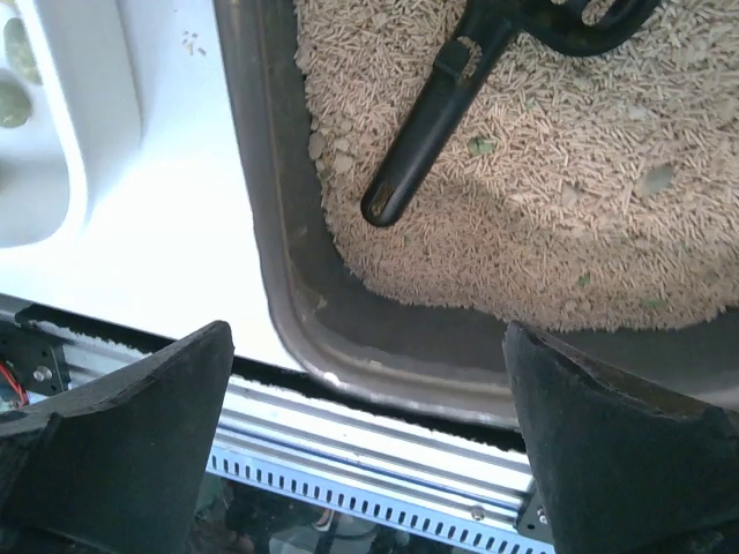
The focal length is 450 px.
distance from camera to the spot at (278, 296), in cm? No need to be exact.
18
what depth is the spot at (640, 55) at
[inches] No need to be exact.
8
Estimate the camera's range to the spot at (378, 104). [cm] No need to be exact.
23
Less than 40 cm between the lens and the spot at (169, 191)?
Yep
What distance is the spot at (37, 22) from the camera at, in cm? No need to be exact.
18
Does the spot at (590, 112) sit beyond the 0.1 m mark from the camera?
Yep
